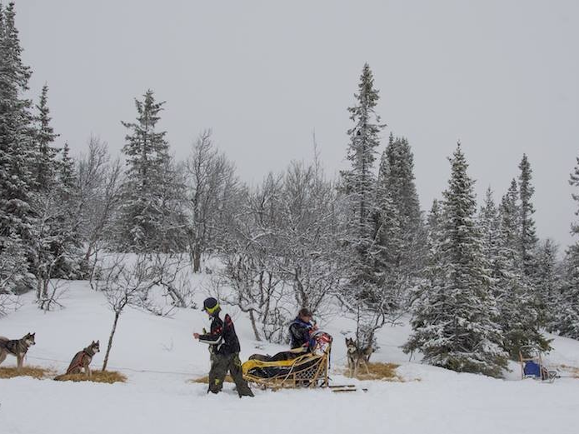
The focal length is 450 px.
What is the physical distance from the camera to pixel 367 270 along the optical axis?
84.9ft

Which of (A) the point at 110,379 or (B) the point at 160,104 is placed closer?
(A) the point at 110,379

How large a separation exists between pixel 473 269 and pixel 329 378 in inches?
332

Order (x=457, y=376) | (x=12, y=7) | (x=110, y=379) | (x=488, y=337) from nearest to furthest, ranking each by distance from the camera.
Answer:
(x=110, y=379) → (x=457, y=376) → (x=488, y=337) → (x=12, y=7)

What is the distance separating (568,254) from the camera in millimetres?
26778

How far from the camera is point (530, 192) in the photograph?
35.7 meters

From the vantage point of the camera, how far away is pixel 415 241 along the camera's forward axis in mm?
32186

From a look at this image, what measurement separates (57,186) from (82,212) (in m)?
2.51

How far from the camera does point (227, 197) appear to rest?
35248mm

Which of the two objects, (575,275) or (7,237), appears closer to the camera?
(7,237)

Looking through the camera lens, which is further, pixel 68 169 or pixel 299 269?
pixel 68 169

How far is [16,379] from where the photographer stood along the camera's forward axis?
882 centimetres

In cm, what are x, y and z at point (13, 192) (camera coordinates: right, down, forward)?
(-1330, -117, 2224)

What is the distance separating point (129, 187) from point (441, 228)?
21.1 meters

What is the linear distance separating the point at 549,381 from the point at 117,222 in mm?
25973

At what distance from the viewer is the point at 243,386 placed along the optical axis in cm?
858

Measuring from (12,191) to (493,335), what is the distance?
73.6ft

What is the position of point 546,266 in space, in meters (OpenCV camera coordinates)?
(22.21, 4.33, 37.77)

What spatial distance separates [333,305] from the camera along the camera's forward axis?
74.4 feet

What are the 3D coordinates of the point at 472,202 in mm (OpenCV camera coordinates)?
(7021, -572, 16829)

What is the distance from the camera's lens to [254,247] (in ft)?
61.0

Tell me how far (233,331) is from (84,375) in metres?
3.69

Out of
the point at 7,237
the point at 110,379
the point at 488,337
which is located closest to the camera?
the point at 110,379
